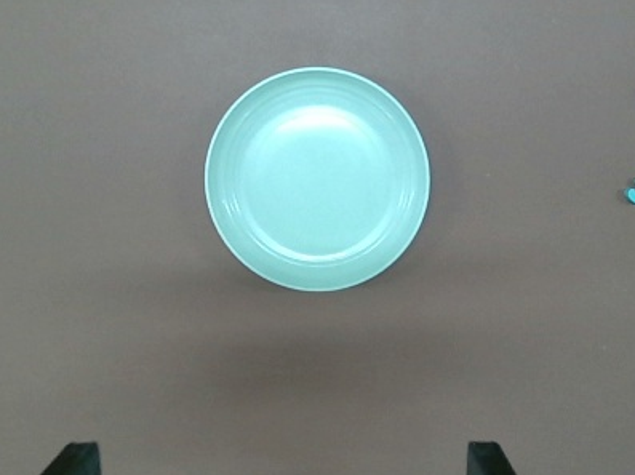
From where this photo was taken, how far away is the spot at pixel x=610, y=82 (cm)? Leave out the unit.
55.1
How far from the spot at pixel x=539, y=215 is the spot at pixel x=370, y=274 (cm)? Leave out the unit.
16.9
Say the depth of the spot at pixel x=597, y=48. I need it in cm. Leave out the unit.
54.6
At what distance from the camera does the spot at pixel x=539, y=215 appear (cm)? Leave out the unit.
57.2
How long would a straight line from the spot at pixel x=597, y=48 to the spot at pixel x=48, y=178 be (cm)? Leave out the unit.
51.2
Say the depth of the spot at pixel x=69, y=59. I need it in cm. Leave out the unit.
55.1
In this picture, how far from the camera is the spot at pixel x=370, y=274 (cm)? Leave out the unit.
55.6
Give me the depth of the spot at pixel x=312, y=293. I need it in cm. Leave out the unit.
58.6
